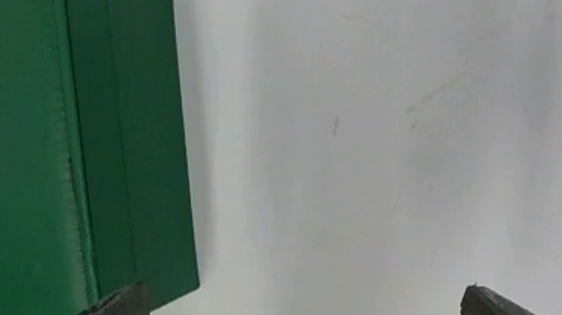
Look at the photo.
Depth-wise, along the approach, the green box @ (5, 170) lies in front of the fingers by 4.3 in.
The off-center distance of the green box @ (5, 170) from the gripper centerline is 5.4 in left.
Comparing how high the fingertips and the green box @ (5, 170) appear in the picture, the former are lower.
